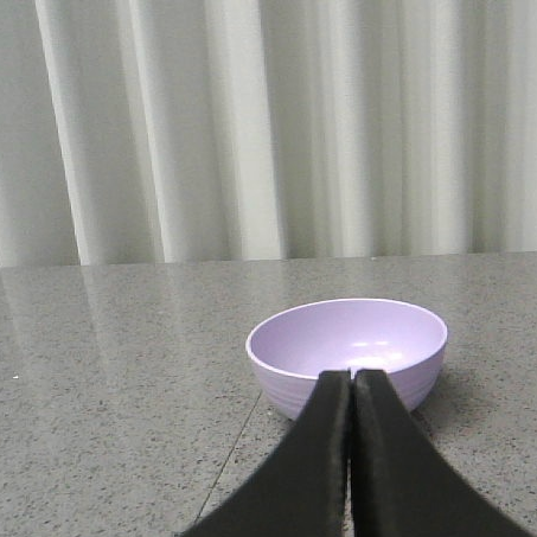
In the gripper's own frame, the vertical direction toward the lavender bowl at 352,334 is down.
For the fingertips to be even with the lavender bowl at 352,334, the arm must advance 294 millimetres.
